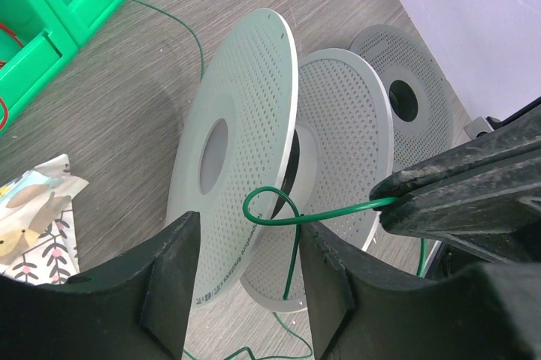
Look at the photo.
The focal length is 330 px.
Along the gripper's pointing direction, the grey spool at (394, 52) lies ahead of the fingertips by 0.302 m.
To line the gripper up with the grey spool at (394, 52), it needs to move 0.178 m to the right.
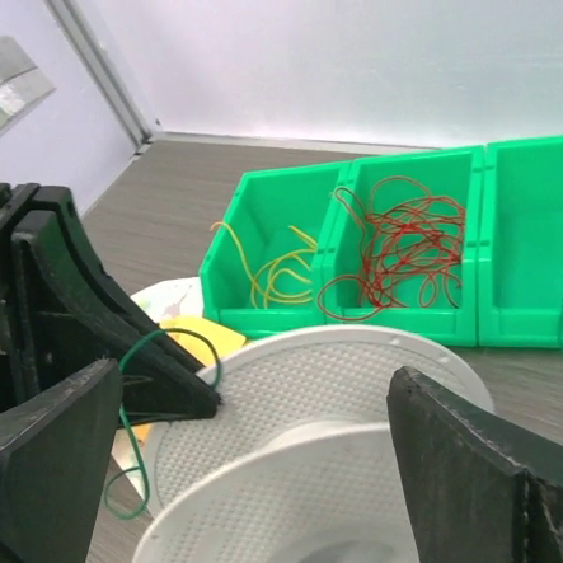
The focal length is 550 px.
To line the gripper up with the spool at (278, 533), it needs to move 0.010 m to the right.
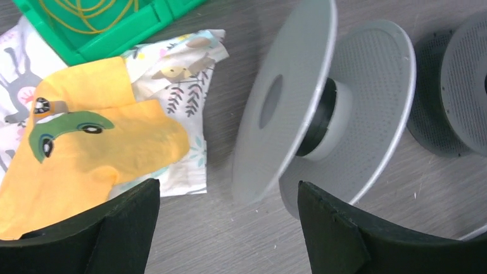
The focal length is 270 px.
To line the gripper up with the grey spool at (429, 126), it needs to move 0.304 m to the right.
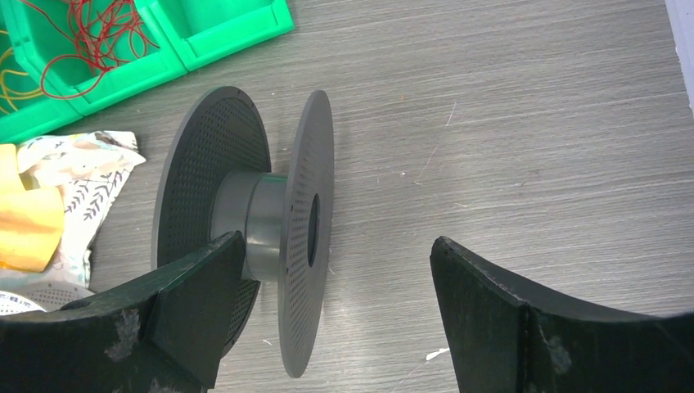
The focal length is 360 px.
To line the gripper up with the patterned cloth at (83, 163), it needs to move 0.278 m to the left.
